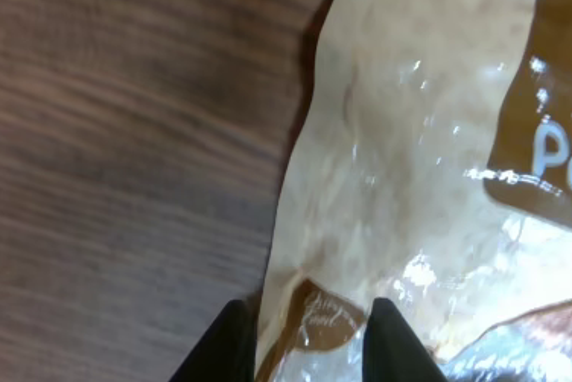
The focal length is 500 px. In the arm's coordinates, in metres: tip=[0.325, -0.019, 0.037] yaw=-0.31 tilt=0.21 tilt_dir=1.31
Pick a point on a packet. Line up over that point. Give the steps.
Packet: at (537, 186)
Going straight down, the gripper lands at: (301, 253)
Gap right in the image ≈ 0.051 m
Gap up in the image ≈ 0.024 m
Image right, in the arm's axes = (cos(yaw), sin(yaw)) = (cos(-0.31), sin(-0.31)) = (0.952, -0.305)
Image up, in the arm's axes = (-sin(yaw), cos(yaw)) = (0.305, 0.952)
Move = gap right × image right + gap up × image up = 0.051 × (0.952, -0.305) + 0.024 × (0.305, 0.952) = (0.056, 0.007) m
Target = tip + move = (0.325, -0.019) + (0.056, 0.007) = (0.381, -0.012) m
Distance to move = √(0.056² + 0.007²) = 0.056 m
Lined up to begin with (within 0.02 m)? 0.056 ≥ 0.02, so no
